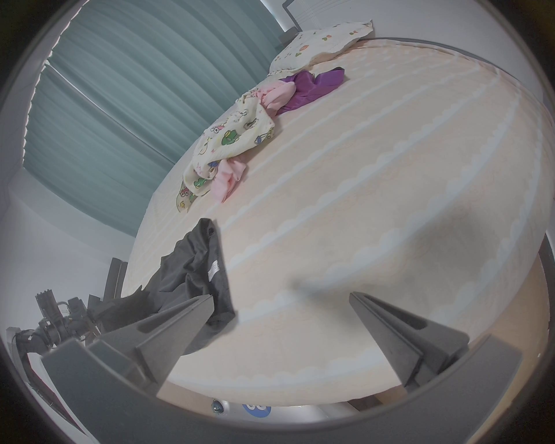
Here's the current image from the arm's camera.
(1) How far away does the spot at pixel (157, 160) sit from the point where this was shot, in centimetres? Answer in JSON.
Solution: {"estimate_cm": 131.0}
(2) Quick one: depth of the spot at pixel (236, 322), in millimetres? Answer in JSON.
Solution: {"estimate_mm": 157}
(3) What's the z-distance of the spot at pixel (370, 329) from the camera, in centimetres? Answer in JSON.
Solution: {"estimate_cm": 6.3}
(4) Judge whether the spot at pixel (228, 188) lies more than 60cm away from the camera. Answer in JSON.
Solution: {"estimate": false}
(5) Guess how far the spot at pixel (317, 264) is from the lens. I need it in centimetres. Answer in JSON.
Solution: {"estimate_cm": 13.9}
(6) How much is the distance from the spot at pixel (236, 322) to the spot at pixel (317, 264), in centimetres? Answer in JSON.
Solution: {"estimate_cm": 12.0}
